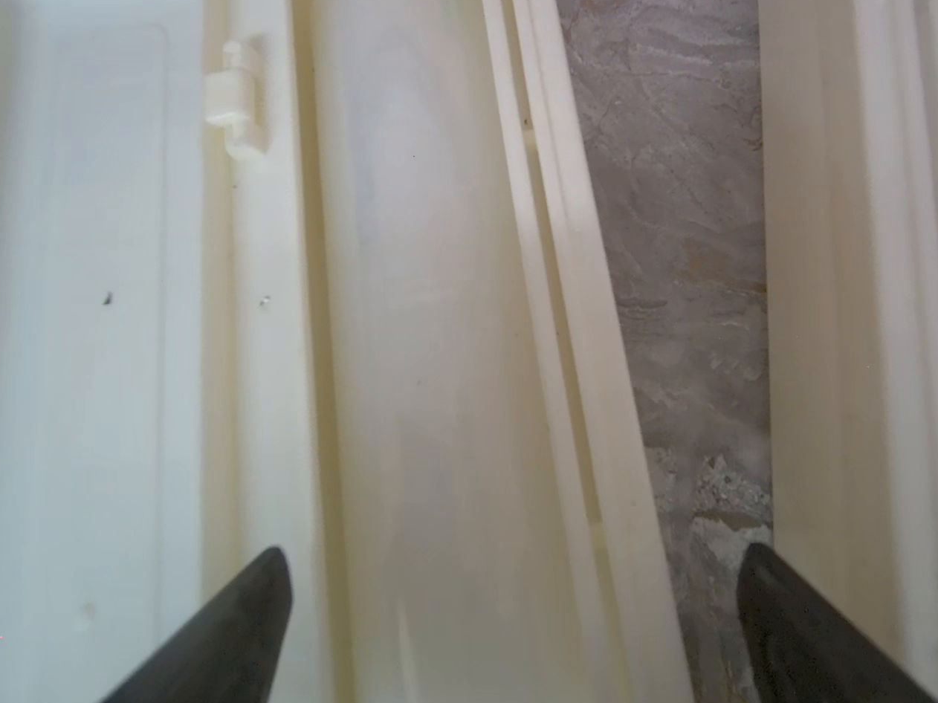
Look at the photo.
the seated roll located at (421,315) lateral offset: 2.4 centimeters left
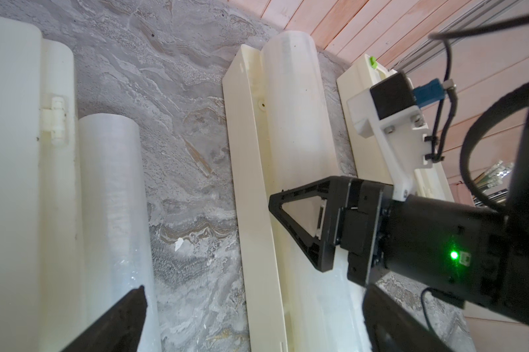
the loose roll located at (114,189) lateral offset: 10.8 centimeters left
